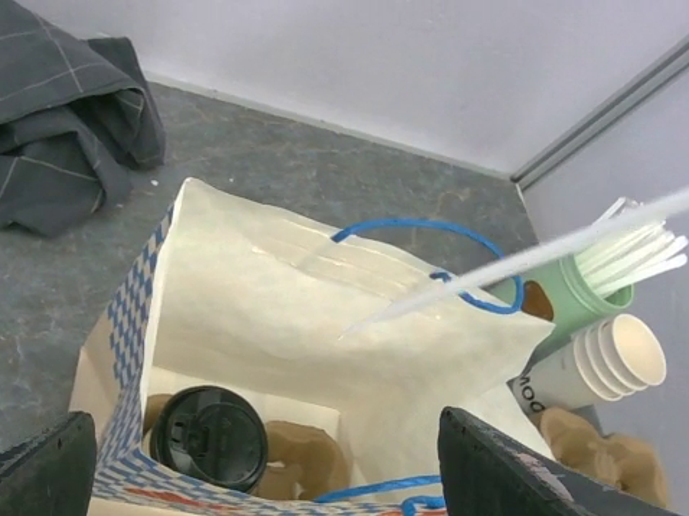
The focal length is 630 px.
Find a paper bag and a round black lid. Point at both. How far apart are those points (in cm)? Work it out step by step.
Paper bag: pixel (242, 294), depth: about 44.3 cm
Round black lid: pixel (209, 433), depth: about 44.6 cm
Gap across the image: about 10.1 cm
Depth gap = 44.6 - 44.3 = 0.3 cm
Straight-line distance = sqrt(gap across the image^2 + depth gap^2) = sqrt(10.1^2 + 0.3^2) = 10.1 cm
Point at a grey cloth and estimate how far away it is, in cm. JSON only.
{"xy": [26, 108], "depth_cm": 54.2}
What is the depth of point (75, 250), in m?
0.600
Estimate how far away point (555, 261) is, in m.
0.748
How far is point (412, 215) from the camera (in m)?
0.866
